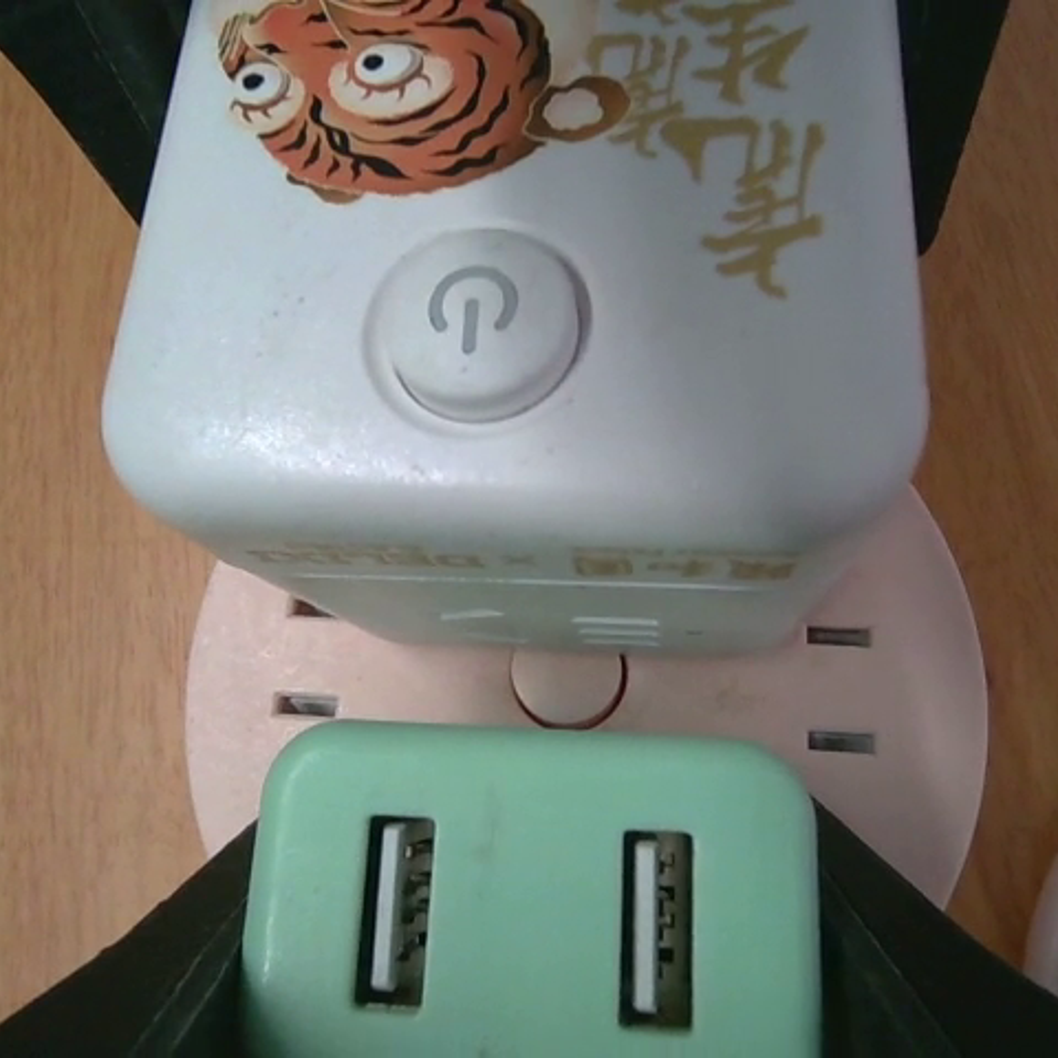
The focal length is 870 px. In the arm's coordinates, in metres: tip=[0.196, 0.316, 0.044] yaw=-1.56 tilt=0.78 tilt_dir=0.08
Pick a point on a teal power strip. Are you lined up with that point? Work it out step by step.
Teal power strip: at (470, 891)
Spot straight below the gripper: (541, 829)
Error right in the picture ≈ -0.002 m
Error up in the picture ≈ -0.004 m
Picture right, in the arm's axes = (cos(yaw), sin(yaw)) = (cos(-1.56), sin(-1.56)) = (0.011, -1.000)
Picture up, in the arm's axes = (-sin(yaw), cos(yaw)) = (1.000, 0.011)
Move = error right · picture right + error up · picture up = -0.002 · (0.011, -1.000) + (-0.004) · (1.000, 0.011) = (-0.004, 0.002) m
Target = tip + move = (0.196, 0.316) + (-0.004, 0.002) = (0.192, 0.318) m
Distance to move = √((-0.004)² + 0.002²) = 0.004 m
Lined up (within 0.02 m)? 0.004 < 0.02, so yes
